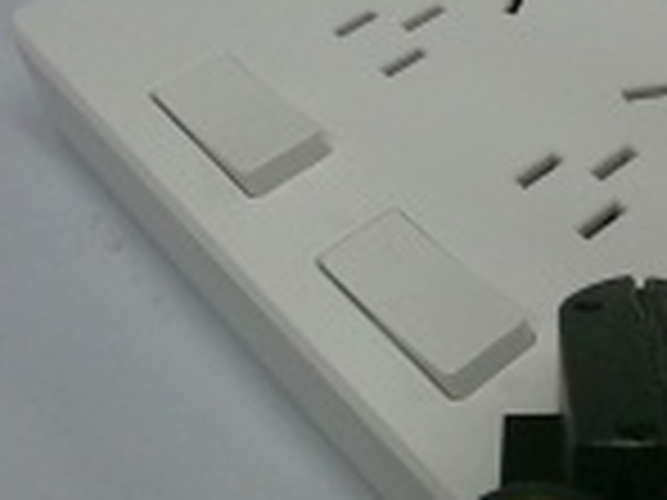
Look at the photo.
which one is more distant pixel (159, 96) or pixel (570, 195)
Pixel (159, 96).
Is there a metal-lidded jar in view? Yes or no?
No.
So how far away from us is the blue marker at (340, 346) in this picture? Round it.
Not in this picture.
Looking at this photo, what's the depth of pixel (42, 452)? Round it.
Roughly 15 cm.
Find the white power strip. Give the pixel, then the depth in cm.
(547, 186), 14 cm
